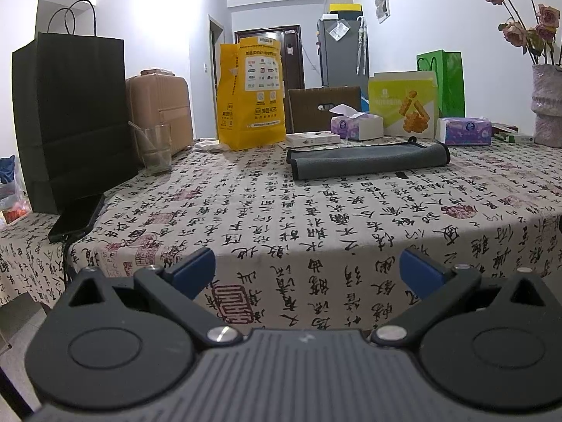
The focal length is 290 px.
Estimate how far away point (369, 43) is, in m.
3.110
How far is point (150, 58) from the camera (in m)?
2.698
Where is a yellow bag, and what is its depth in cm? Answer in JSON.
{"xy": [249, 99], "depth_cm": 75.2}
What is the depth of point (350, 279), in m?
0.269
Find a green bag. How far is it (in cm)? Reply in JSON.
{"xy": [444, 83], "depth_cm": 79.4}
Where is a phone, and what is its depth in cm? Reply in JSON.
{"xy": [77, 217], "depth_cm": 33.7}
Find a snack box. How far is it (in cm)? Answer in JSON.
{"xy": [405, 109], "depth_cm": 81.1}
